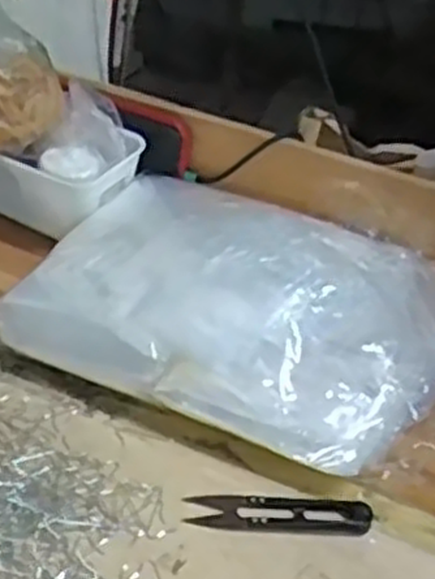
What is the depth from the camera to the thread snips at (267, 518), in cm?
48.3
